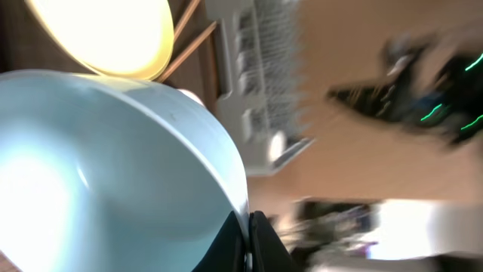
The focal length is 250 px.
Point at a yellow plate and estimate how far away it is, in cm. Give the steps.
Position in the image: (115, 34)
Edges: (53, 39), (173, 39)
Apparent size = 173 - 53 = 120 px
True size ≈ 15.4 cm
Distance from the camera = focal length * true size / apparent size = 250 * 15.4 / 120 = 32.1 cm
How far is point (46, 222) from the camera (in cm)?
12.3
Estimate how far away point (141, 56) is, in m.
0.331
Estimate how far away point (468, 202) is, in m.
0.795
